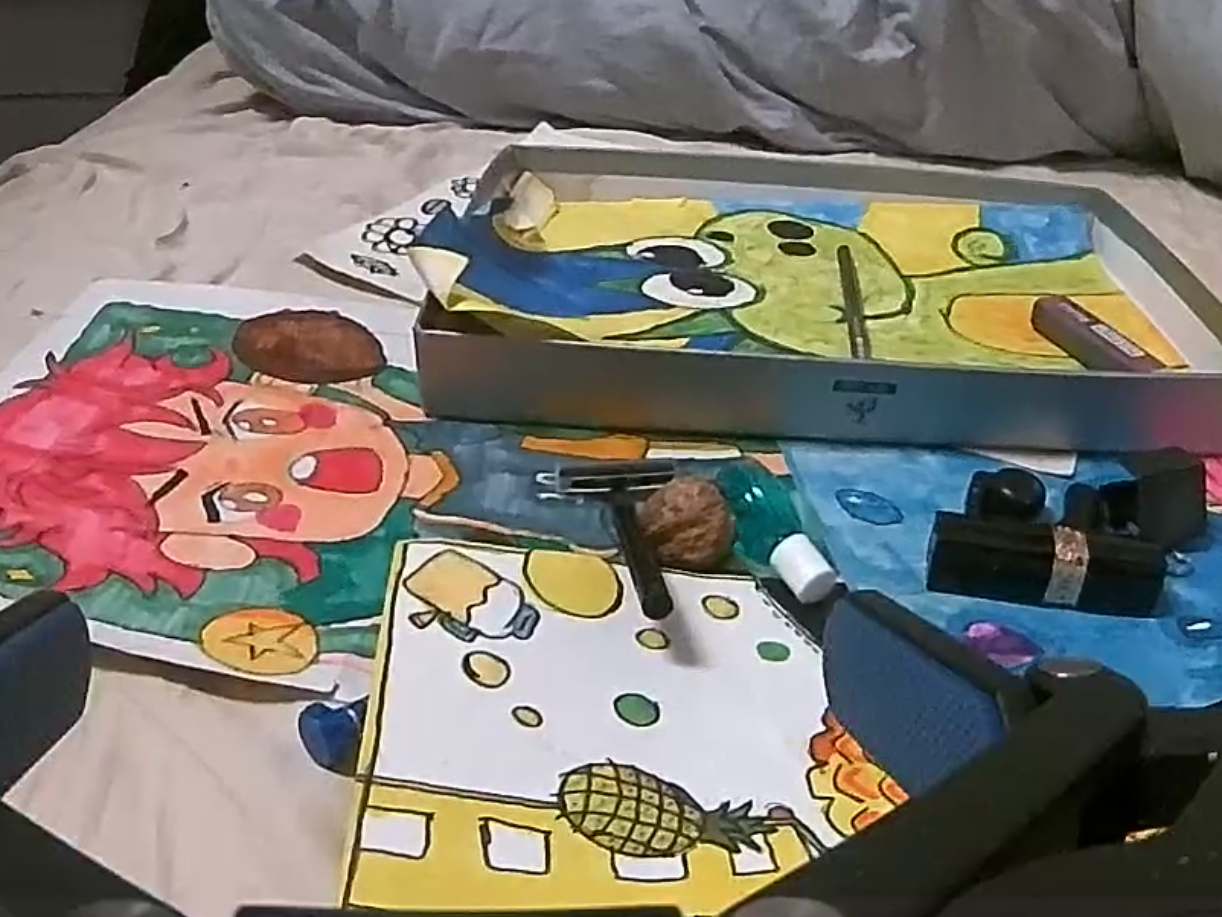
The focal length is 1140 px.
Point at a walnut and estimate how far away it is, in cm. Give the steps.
Location: (684, 517)
Edges: (666, 483), (712, 569)
Size in pixels = sqrt((712 - 666)^2 + (569 - 483)^2) = 98 px
True size: about 3.0 cm
Distance = focal length * true size / size in pixels = 1140 * 3.0 / 98 = 34.9 cm
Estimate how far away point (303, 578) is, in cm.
34.1
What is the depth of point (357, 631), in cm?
31.7
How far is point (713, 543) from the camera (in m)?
0.338
